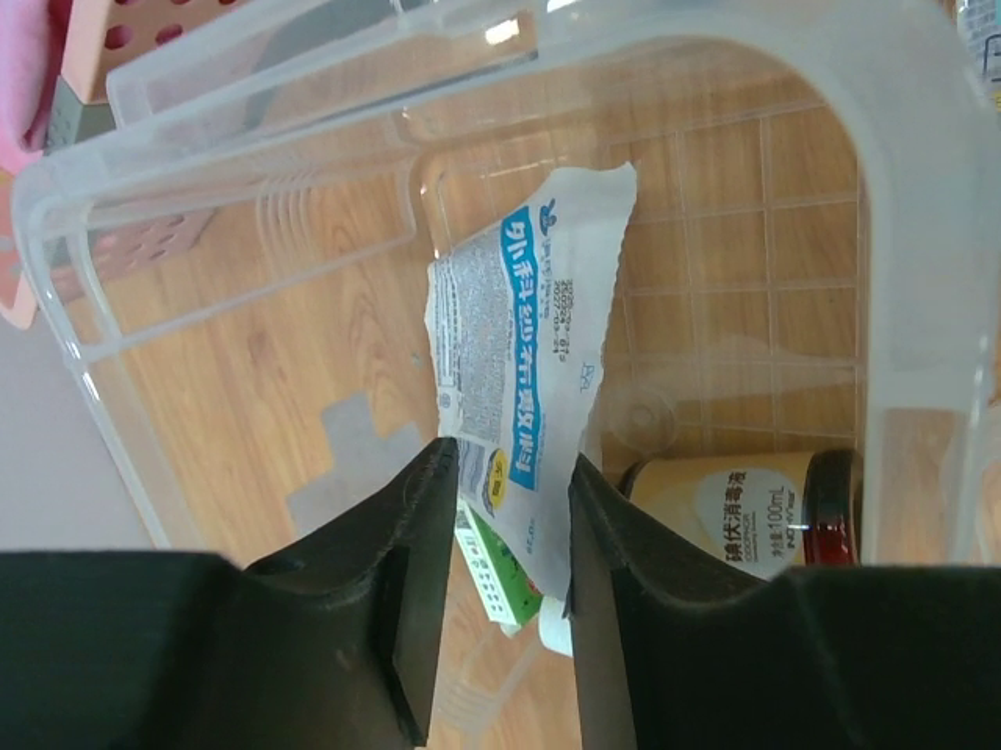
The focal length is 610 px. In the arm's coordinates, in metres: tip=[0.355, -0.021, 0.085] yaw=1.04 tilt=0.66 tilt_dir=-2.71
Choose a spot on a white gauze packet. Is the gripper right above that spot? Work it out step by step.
White gauze packet: at (520, 300)
Where the gripper would land: (507, 456)
Error right in the image ~ -0.004 m
Error up in the image ~ 0.036 m
Image right, in the arm's axes = (cos(yaw), sin(yaw)) = (cos(1.04), sin(1.04)) = (0.506, 0.862)
Image up, in the arm's axes = (-sin(yaw), cos(yaw)) = (-0.862, 0.506)
Move = error right * image right + error up * image up = -0.004 * (0.506, 0.862) + 0.036 * (-0.862, 0.506) = (-0.033, 0.015) m
Target = tip + move = (0.355, -0.021) + (-0.033, 0.015) = (0.322, -0.006) m
Distance to move = sqrt((-0.033)**2 + 0.015**2) = 0.036 m
Lined up (within 0.02 m)? 0.036 >= 0.02, so no
